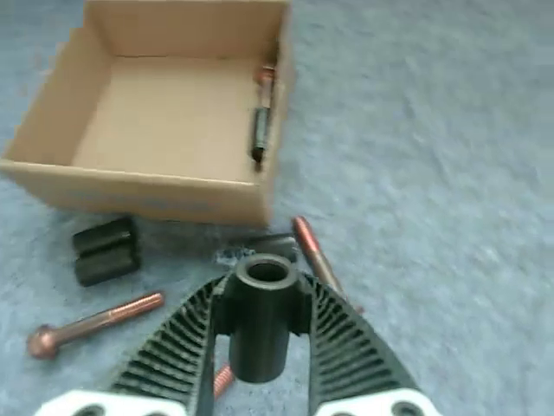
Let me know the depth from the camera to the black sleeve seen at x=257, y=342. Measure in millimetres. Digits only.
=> 111
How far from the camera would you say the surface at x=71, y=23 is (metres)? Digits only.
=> 0.360
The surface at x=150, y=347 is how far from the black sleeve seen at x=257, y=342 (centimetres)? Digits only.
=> 3.3
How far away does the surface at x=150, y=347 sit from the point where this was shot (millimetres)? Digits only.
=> 87
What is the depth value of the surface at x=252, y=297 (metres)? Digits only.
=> 0.105
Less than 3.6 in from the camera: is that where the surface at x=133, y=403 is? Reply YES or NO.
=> YES.
